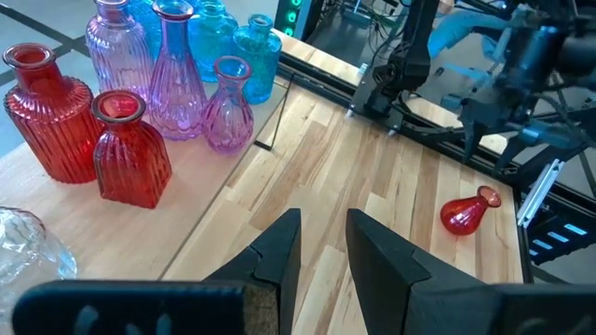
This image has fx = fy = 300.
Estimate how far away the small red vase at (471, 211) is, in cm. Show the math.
True size ≈ 10.2 cm
Opposite edges: (444, 225), (499, 198)
Size in the image = √((499 − 444)² + (225 − 198)²) = 61 px
Depth = focal length × true size ÷ size in the image = 300 × 10.2 ÷ 61 = 50.2 cm
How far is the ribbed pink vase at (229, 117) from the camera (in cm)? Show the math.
True size ≈ 10.8 cm
Opposite edges: (229, 56), (229, 153)
Size in the image = 153 − 56 = 97 px
Depth = focal length × true size ÷ size in the image = 300 × 10.8 ÷ 97 = 33.4 cm
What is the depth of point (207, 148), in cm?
36.1
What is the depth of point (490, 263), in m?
0.550
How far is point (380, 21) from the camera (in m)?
2.458
